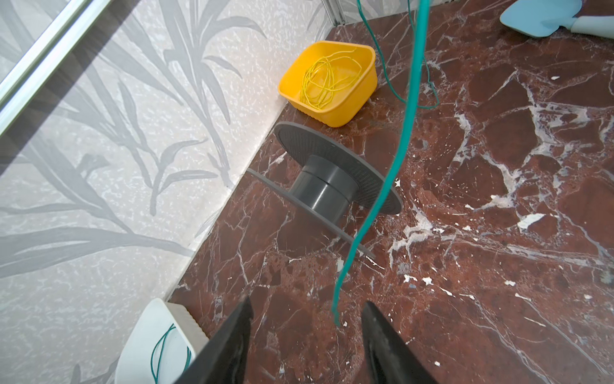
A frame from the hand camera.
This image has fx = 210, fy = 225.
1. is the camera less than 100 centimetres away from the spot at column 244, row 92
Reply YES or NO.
YES
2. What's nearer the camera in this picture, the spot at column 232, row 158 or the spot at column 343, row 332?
The spot at column 343, row 332
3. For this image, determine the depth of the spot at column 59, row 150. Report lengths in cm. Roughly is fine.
38 centimetres
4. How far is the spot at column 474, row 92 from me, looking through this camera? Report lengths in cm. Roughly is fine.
35 centimetres
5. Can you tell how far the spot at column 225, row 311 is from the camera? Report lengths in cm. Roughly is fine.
44 centimetres
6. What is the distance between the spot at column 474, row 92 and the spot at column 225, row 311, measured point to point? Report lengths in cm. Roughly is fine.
59 centimetres
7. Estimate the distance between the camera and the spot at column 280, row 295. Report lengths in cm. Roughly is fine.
39 centimetres
